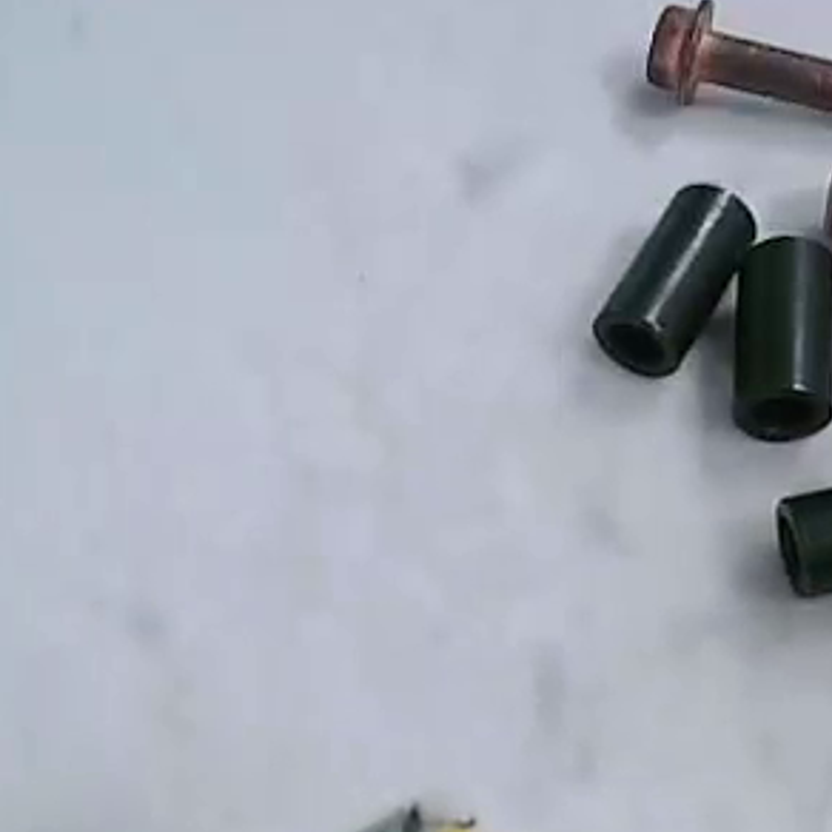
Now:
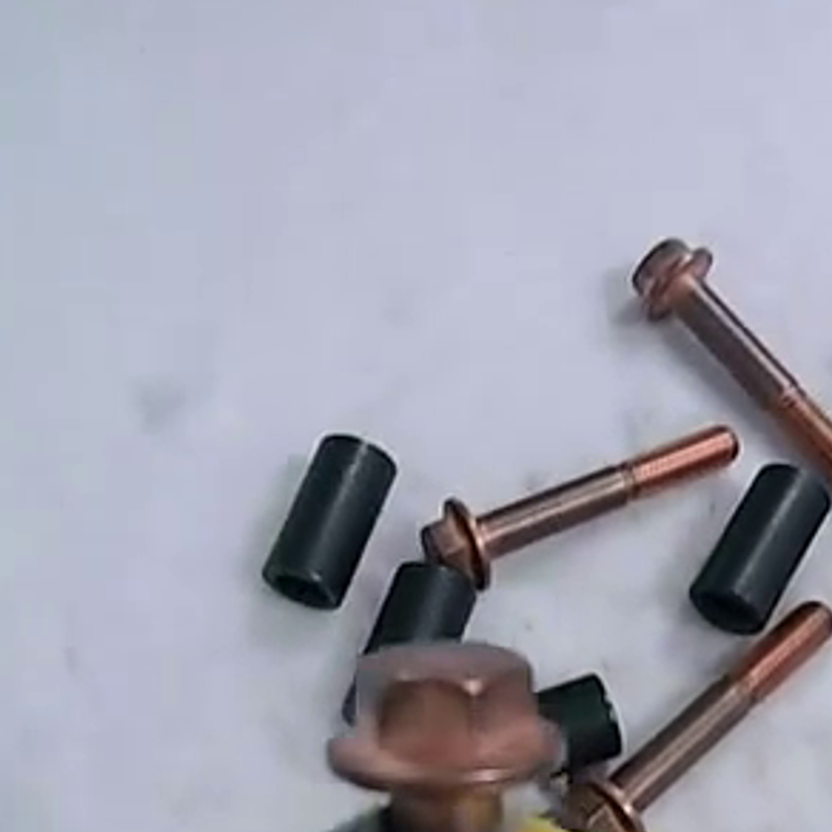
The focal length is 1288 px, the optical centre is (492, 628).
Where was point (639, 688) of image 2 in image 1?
out of view
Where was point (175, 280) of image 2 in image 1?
[511, 38]
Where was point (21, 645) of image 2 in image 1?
[323, 396]
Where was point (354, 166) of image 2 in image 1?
out of view
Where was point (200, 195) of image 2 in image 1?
out of view
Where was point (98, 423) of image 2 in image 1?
[420, 179]
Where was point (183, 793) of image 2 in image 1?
[484, 560]
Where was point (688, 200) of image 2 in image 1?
out of view
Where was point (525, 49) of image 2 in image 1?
out of view
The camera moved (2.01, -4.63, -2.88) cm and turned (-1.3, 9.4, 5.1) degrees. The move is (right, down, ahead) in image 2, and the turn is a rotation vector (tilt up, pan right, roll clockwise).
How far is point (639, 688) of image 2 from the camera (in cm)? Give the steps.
Match in image 1: out of view, so can't triangulate
Depth by eye ≈ 25.6 cm
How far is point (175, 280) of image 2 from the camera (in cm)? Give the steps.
Match in image 1: (511, 38)
Lens distortion: small
With the camera's turn undone = (511, 38) rotated by (1.3, -9.4, -5.1) degrees = (242, 4)
Disparity in y = 4 - 280 = -276 px
Pixels from centre = 4 - 628 = -624 px
Depth = (focal length × move down - pixels from centre × move ahead) / disparity = (1288 × (-4.63) - (-624) × (-2.88)) / (-276) = (-5963.44 - 1797.12) / (-276) = -7760.56 / (-276) = 28.1 cm
